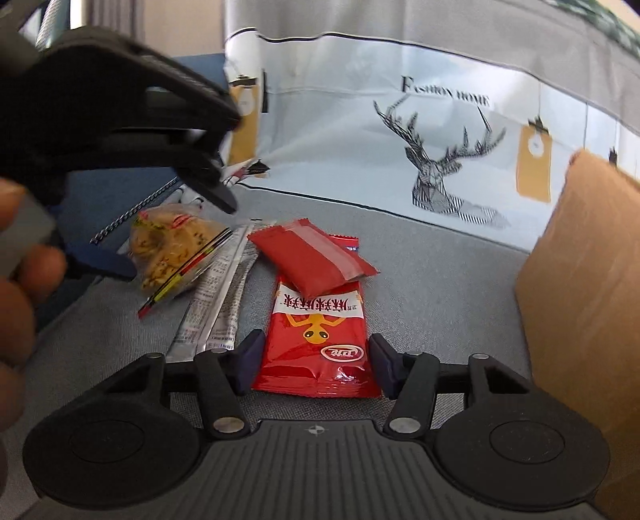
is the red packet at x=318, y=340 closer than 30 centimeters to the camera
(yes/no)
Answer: yes
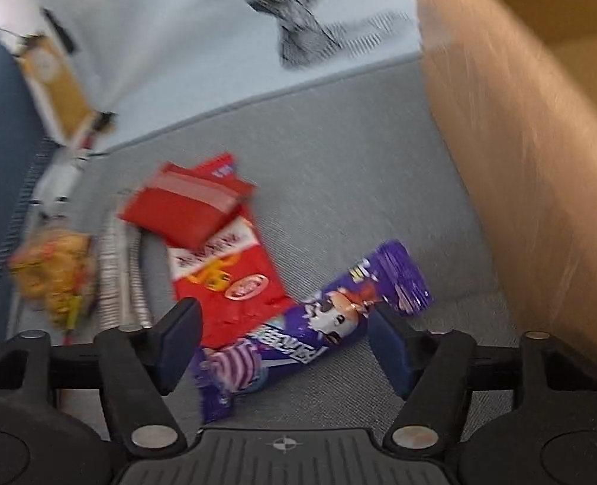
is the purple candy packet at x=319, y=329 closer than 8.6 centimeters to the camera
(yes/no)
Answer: no
